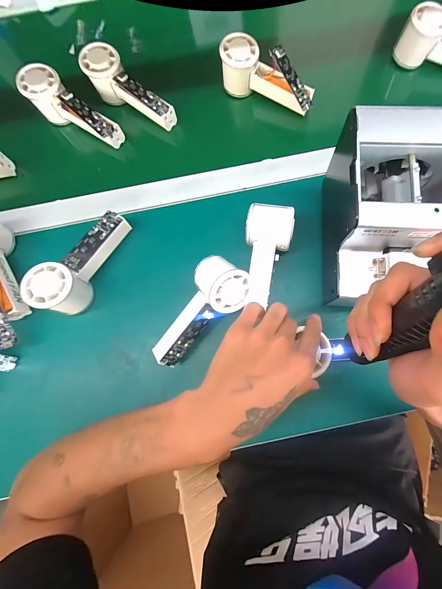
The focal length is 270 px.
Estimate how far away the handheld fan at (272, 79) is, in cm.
40.4
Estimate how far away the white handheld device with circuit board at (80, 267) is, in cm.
35.3
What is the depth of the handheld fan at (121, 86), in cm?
41.3
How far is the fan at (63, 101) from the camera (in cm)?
40.6
